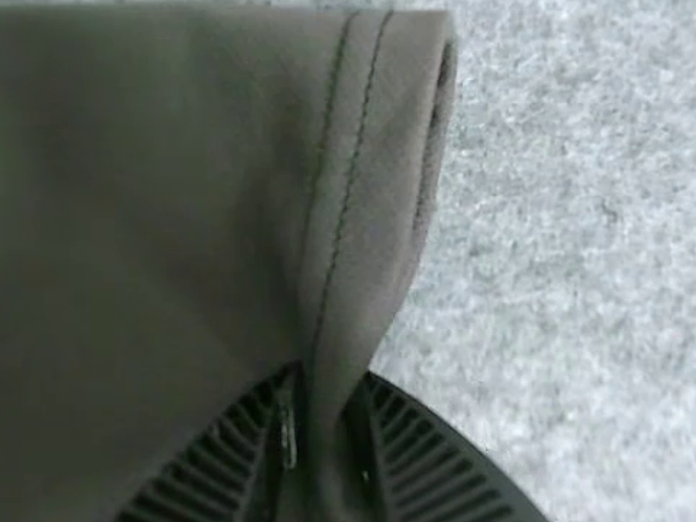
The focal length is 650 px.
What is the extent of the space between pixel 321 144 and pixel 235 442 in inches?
2.31

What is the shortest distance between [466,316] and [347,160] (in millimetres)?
45

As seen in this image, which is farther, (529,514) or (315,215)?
(315,215)

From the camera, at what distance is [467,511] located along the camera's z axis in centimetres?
8.9

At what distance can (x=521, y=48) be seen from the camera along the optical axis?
5.78 inches

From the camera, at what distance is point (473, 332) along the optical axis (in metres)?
0.144

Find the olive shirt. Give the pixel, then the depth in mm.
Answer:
[119,208], 142 mm

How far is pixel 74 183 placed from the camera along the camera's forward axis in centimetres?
14.3

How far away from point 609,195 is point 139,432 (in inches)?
4.41

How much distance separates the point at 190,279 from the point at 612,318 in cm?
9.2

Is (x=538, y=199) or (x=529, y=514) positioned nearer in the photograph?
(x=529, y=514)

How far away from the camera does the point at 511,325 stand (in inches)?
5.63

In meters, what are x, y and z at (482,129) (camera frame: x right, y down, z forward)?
(0.030, -0.030, 0.147)

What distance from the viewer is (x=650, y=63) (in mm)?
143

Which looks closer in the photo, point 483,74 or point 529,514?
point 529,514

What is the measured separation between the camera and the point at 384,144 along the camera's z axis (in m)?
0.127

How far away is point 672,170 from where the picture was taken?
141 millimetres

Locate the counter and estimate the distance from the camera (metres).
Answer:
(654, 208), 0.141 metres

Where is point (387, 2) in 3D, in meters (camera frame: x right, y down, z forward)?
(0.009, -0.060, 0.151)
